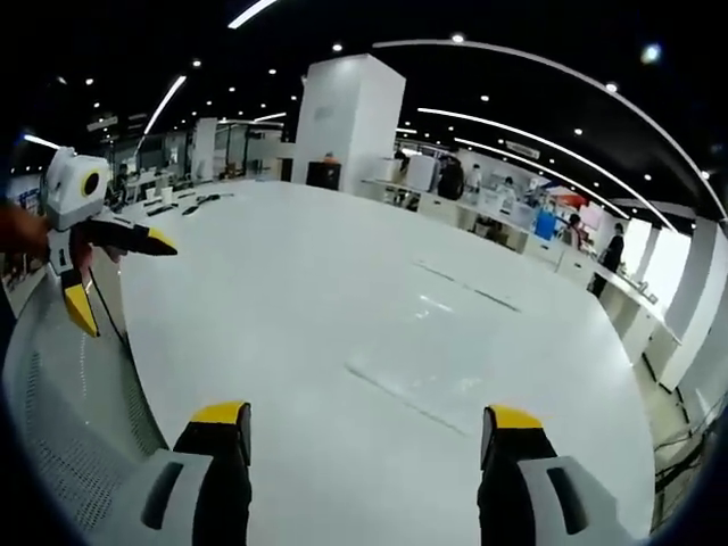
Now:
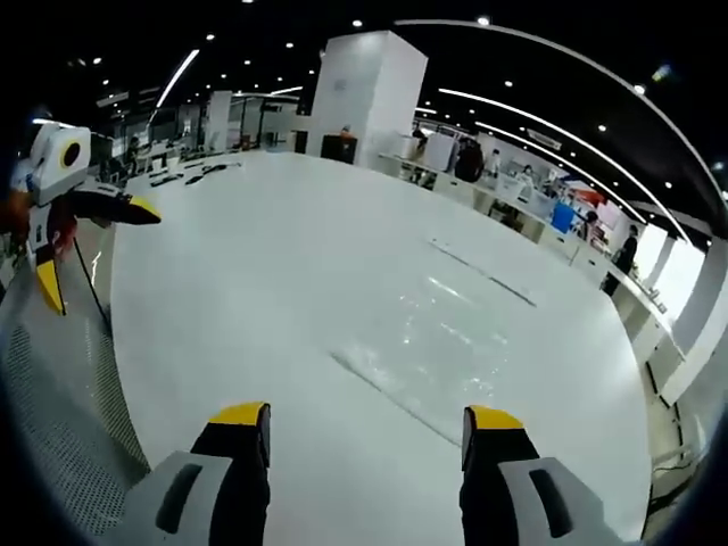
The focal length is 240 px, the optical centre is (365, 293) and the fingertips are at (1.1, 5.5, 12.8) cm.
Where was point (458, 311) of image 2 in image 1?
[452, 322]
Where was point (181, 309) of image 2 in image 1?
[198, 333]
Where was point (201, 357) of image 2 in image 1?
[223, 374]
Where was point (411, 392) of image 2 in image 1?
[417, 395]
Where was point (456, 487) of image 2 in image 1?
[474, 486]
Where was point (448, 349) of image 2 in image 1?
[444, 356]
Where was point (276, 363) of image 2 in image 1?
[293, 377]
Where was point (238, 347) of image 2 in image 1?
[255, 364]
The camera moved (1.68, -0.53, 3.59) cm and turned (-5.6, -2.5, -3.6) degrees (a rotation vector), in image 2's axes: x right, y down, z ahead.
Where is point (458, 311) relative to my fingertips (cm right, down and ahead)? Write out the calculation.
Match in image 1: (452, 322)
Lens distortion: small
With the camera's turn undone = (452, 322) rotated by (5.6, 2.5, 3.6) degrees = (462, 304)
Disparity in y = 304 - 311 = -7 px, too small to triangulate
Depth by eye ≈ 33.8 cm
Right of the camera ≈ 13.9 cm
Down from the camera ≈ 2.6 cm
Offset = (right, down, depth) - fingertips = (13.9, 2.6, 33.8) - (1.1, 5.5, 12.8) = (12.8, -2.9, 21.0) cm
Would the fingertips close on that exact spot? no
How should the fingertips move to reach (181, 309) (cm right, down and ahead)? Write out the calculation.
Match in image 1: (198, 333)
Lens distortion: too large to triangulate
Depth by eye ≈ 23.1 cm
Right of the camera ≈ -22.6 cm
Down from the camera ≈ 2.0 cm
Offset = (right, down, depth) - fingertips = (-22.6, 2.0, 23.1) - (1.1, 5.5, 12.8) = (-23.7, -3.5, 10.3) cm
Would the fingertips close on that exact spot? no
